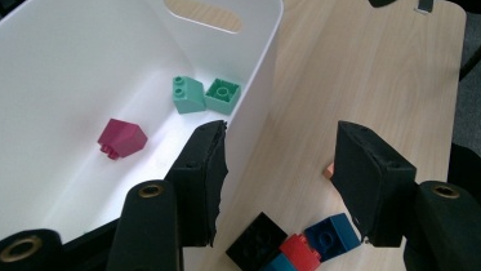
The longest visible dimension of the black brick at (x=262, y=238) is 5 centimeters.
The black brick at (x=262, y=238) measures 3 centimeters across.
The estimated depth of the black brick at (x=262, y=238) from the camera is 25 centimeters.
